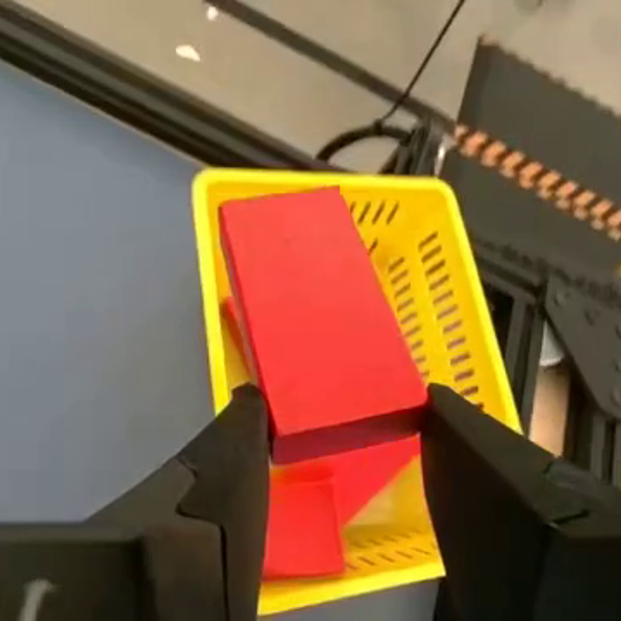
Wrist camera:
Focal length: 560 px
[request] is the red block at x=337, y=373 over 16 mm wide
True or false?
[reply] True
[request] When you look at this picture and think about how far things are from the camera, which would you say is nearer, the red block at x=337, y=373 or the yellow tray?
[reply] The red block
